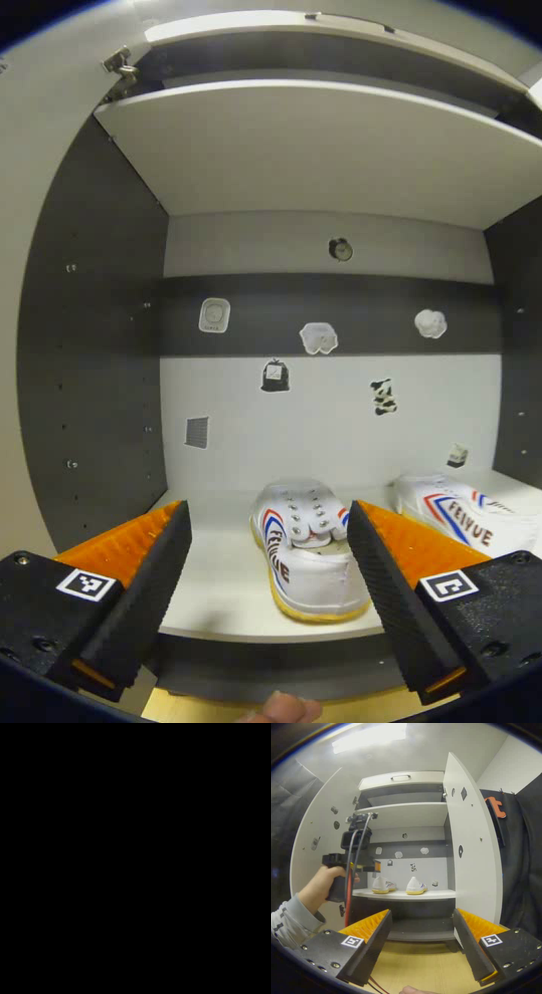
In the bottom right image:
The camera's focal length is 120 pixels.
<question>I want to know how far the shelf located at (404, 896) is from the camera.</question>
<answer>~43.4 cm.</answer>
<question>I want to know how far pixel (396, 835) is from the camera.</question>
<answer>~78.4 cm.</answer>
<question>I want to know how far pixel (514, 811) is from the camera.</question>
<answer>~68.8 cm.</answer>
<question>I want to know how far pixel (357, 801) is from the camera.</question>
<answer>~56.2 cm.</answer>
